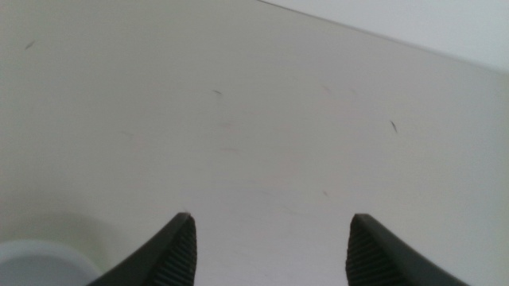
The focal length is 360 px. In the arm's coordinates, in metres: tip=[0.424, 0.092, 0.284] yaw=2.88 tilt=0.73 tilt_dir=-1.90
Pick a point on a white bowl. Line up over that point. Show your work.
White bowl: at (40, 263)
Where the gripper would land: (247, 273)
Gap right in the picture ≈ -0.197 m
Gap up in the picture ≈ 0.007 m
Picture right, in the arm's axes = (cos(yaw), sin(yaw)) = (cos(2.88), sin(2.88)) = (-0.966, 0.259)
Picture up, in the arm's axes = (-sin(yaw), cos(yaw)) = (-0.259, -0.966)
Move = gap right × picture right + gap up × picture up = -0.197 × (-0.966, 0.259) + 0.007 × (-0.259, -0.966) = (0.188, -0.058) m
New position = tip + move = (0.424, 0.092) + (0.188, -0.058) = (0.612, 0.034) m
Distance to move = √(0.188² + (-0.058)²) = 0.197 m
Lined up before moving (within 0.02 m)? 0.197 ≥ 0.02, so no
